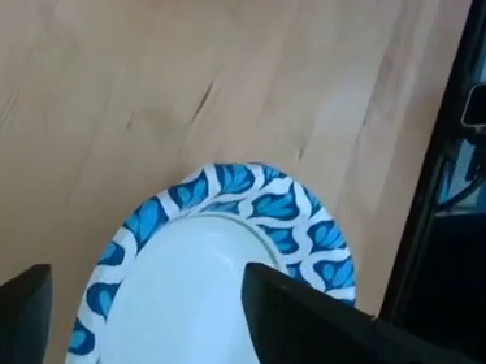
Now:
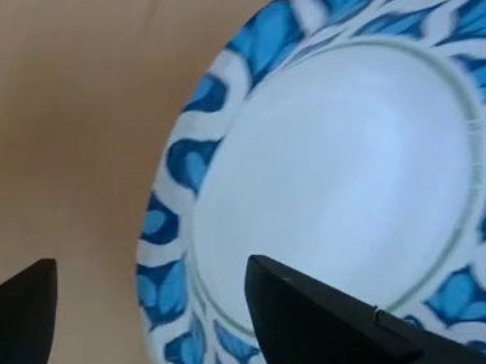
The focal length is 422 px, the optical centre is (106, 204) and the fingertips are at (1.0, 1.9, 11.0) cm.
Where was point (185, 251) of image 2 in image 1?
[98, 361]
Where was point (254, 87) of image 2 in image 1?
[139, 251]
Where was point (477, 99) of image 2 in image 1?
[276, 251]
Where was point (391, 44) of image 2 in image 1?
[223, 216]
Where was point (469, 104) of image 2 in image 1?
[273, 254]
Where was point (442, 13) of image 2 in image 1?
[245, 203]
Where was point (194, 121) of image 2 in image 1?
[104, 271]
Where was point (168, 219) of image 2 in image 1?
[87, 336]
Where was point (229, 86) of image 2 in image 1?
[125, 250]
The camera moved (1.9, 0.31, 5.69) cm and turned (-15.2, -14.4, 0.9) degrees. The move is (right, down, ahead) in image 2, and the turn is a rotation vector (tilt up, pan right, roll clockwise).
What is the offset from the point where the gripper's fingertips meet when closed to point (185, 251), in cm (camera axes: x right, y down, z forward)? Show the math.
In image 1: (98, 361)
Lens distortion: small
Corrected for the turn = (98, 361) rotated by (15.2, 14.4, -0.9) degrees = (205, 244)
Disparity in x = 205 - 185 = 20 px
Pixels from centre = 205 - 106 = 99 px
Depth = (focal length · move right - pixels from centre · move ahead) / disparity = (422 · 1.9 - 99 · 5.69) / 20 = (801.8 - 563.31) / 20 = 238.49 / 20 = 11.9 cm
Right of the camera = (x - centre x) · depth / focal length = (185 - 106) · 11.9 / 422 = 2.2 cm
Down from the camera = (y - centre y) · depth / focal length = (251 - 204) · 11.9 / 422 = 1.3 cm
From the fingertips = (right, down, depth) - fingertips = (2.2, 1.3, 11.9) - (1.0, 1.9, 11.0) = (1.2, -0.6, 0.9) cm
Would closing now pinch that exact spot? maybe
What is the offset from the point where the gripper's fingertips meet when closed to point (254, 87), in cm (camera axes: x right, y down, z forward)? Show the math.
In image 1: (139, 251)
Lens distortion: small
Corrected for the turn = (139, 251) rotated by (15.2, 14.4, -0.9) degrees = (251, 136)
Disparity in y = 136 - 87 = 49 px
Pixels from centre = 136 - 204 = -68 px
Depth = (focal length · move down - pixels from centre · move ahead) / disparity = (422 · 0.31 - (-68) · 5.69) / 49 = (130.82 - (-386.92)) / 49 = 517.74 / 49 = 10.6 cm
Right of the camera = (x - centre x) · depth / focal length = (254 - 106) · 10.6 / 422 = 3.7 cm
Down from the camera = (y - centre y) · depth / focal length = (87 - 204) · 10.6 / 422 = -2.9 cm
From the fingertips = (right, down, depth) - fingertips = (3.7, -2.9, 10.6) - (1.0, 1.9, 11.0) = (2.7, -4.8, -0.4) cm
Would closing now pinch that exact spot? no
